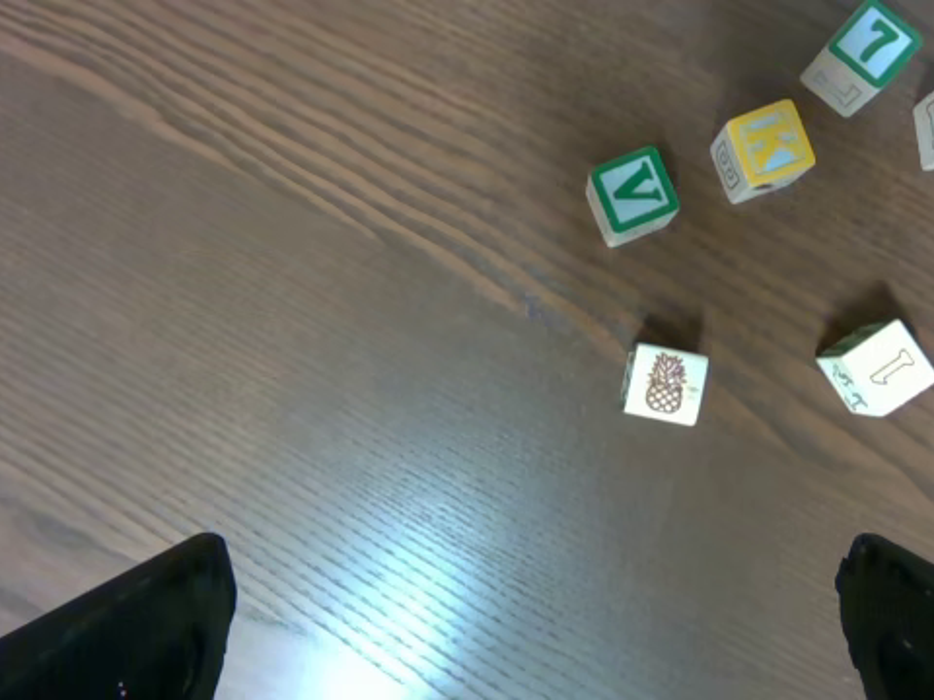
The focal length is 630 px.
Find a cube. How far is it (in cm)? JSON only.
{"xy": [878, 368], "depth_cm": 25.9}
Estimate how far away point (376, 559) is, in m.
0.296
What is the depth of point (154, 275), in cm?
30.4
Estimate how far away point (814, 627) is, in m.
0.286
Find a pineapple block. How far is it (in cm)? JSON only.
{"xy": [666, 372], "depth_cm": 26.2}
